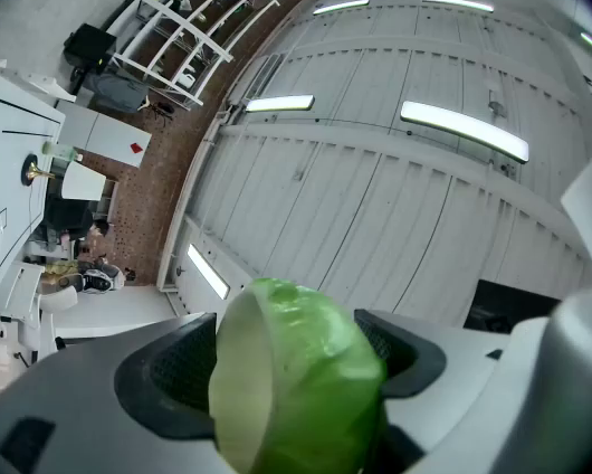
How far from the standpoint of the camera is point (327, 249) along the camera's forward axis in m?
1.75

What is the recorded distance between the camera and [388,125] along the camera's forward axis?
5.061ft

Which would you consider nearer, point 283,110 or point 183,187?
point 283,110

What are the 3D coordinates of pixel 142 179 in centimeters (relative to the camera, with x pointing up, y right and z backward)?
(103.2, -273.8, -225.5)

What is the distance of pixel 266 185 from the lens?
227.7cm

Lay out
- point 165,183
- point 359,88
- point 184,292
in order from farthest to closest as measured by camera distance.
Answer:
point 184,292, point 165,183, point 359,88

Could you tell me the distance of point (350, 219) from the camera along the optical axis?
1.68m

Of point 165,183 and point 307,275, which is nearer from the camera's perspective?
point 307,275

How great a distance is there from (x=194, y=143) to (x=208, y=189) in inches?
38.71

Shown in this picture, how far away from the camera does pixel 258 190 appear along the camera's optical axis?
2337 millimetres

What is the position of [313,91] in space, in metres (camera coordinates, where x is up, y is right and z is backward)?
(2.207, 0.300, -2.085)

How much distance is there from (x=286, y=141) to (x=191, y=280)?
3.06m

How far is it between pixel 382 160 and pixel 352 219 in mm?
699

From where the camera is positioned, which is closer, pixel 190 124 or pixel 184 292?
pixel 190 124

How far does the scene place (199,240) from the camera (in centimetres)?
293.9

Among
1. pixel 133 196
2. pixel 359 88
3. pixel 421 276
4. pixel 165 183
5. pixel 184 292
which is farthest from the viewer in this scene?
pixel 184 292

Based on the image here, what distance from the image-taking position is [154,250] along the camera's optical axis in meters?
2.93

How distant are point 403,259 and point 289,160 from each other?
69.68 inches

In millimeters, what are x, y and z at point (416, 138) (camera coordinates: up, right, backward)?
(996, 1246, -1397)

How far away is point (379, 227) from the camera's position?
1.53 meters

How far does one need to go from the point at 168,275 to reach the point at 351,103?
486.1 centimetres

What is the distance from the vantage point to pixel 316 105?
202.1 centimetres

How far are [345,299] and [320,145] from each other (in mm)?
1772
